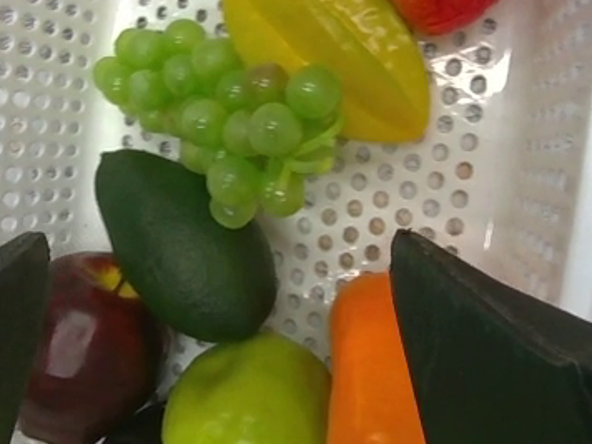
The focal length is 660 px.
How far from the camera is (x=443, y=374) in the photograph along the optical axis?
0.119 meters

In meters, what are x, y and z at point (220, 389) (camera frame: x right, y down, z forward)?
(-0.030, 0.065, 0.259)

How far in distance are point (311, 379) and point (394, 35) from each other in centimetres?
13.6

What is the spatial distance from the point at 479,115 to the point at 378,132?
5.2 cm

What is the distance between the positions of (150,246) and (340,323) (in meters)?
0.081

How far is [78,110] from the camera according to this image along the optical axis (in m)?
0.311

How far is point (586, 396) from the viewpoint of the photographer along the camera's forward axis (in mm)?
74

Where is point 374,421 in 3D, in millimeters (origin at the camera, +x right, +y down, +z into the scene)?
(25, 64, 221)

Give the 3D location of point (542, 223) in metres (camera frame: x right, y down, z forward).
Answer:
(0.080, 0.000, 0.223)

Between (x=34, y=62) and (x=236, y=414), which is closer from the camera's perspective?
(x=236, y=414)

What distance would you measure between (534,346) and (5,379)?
88mm

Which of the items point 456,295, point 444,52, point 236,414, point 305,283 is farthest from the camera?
point 305,283

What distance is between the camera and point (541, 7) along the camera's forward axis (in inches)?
9.93

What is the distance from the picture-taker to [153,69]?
0.903 ft

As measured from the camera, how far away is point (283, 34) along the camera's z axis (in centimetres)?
24.5

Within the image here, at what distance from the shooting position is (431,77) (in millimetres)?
277

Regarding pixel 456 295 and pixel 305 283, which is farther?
pixel 305 283

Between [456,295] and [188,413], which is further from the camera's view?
[188,413]

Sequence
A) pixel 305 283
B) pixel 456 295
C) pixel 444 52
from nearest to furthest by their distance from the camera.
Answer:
pixel 456 295
pixel 444 52
pixel 305 283

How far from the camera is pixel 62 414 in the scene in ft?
0.889

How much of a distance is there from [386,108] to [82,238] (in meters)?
0.174

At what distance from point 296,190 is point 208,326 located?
70 millimetres

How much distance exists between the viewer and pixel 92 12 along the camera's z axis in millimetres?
302
